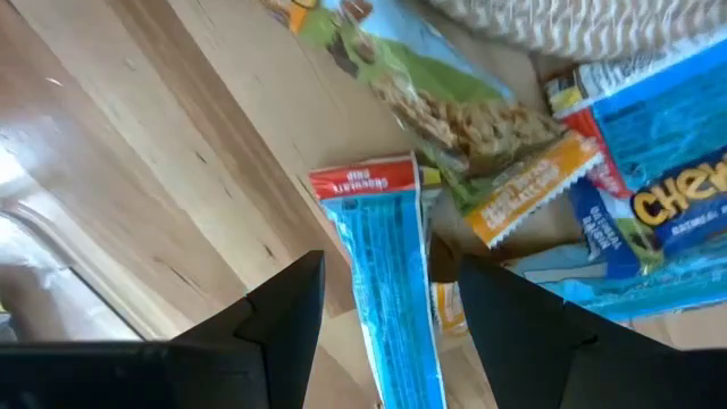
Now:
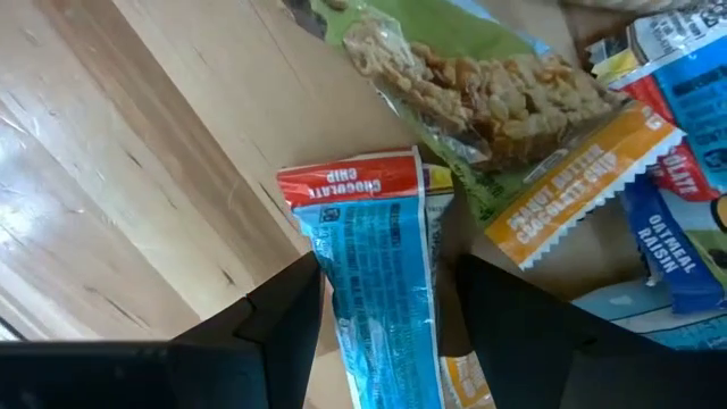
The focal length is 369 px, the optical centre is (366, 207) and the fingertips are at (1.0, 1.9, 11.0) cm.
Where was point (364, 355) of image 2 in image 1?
[375, 309]
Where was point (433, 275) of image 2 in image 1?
[427, 247]
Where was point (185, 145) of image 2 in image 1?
[242, 148]
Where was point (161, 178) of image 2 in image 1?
[221, 173]
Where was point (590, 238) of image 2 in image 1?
[546, 215]
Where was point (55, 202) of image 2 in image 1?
[134, 189]
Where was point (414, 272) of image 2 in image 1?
[412, 246]
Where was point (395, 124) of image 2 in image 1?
[401, 135]
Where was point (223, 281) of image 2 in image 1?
[264, 254]
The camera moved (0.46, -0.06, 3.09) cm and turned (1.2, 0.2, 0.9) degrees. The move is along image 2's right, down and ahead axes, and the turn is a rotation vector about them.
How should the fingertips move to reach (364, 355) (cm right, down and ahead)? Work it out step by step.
In image 1: (375, 309)
Lens distortion: small
Without the rotation = (375, 309) rotated by (-1.2, -0.2, -0.9) degrees = (375, 317)
Parallax in y = 317 - 355 = -38 px
Pixels from centre = 317 - 207 = 110 px
Depth = (focal length · move down - pixels from centre · move ahead) / parallax = (369 · (-0.06) - 110 · 3.09) / (-38) = (-22.14 - 339.9) / (-38) = -362.04 / (-38) = 9.5 cm
Right of the camera = (x - centre x) · depth / focal length = (364 - 366) · 9.5 / 369 = -0.1 cm
Down from the camera = (y - centre y) · depth / focal length = (355 - 207) · 9.5 / 369 = 3.8 cm
Offset = (right, down, depth) - fingertips = (-0.1, 3.8, 9.5) - (1.0, 1.9, 11.0) = (-1.1, 1.9, -1.5) cm
Would the fingertips close on that exact spot? maybe
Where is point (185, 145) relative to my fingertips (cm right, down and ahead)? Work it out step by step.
In image 1: (242, 148)
Lens distortion: small
Without the rotation = (242, 148) rotated by (-1.2, -0.2, -0.9) degrees = (240, 158)
Parallax in x = 240 - 185 = 55 px
Pixels from centre = 240 - 366 = -126 px
Depth = (focal length · move right - pixels from centre · move ahead) / parallax = (369 · 0.46 - (-126) · 3.09) / 55 = (169.74 - (-389.34)) / 55 = 559.08 / 55 = 10.2 cm
Right of the camera = (x - centre x) · depth / focal length = (185 - 366) · 10.2 / 369 = -5.0 cm
Down from the camera = (y - centre y) · depth / focal length = (145 - 207) · 10.2 / 369 = -1.7 cm
Offset = (right, down, depth) - fingertips = (-5.0, -1.7, 10.2) - (1.0, 1.9, 11.0) = (-6.0, -3.6, -0.8) cm
Would the fingertips close on that exact spot? no
